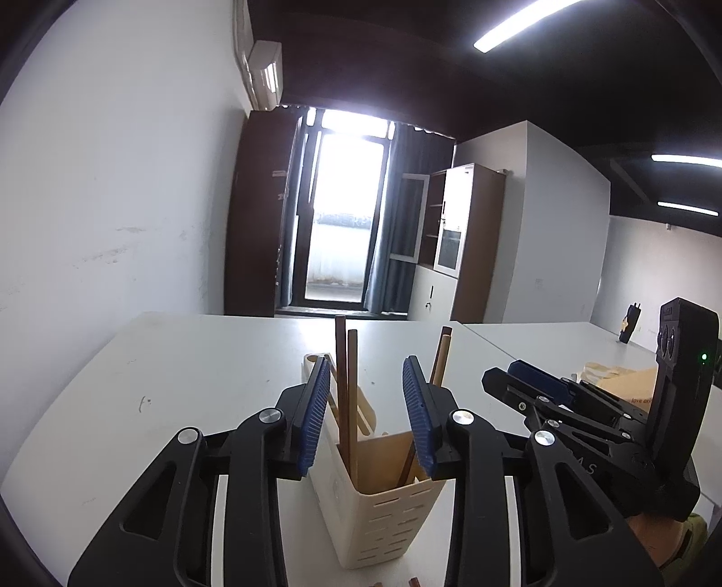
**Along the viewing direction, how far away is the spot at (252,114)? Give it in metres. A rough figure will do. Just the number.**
1.6

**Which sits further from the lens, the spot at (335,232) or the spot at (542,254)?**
spot at (335,232)

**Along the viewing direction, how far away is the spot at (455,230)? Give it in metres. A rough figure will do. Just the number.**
2.2

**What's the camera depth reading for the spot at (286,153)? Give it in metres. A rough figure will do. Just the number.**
1.7

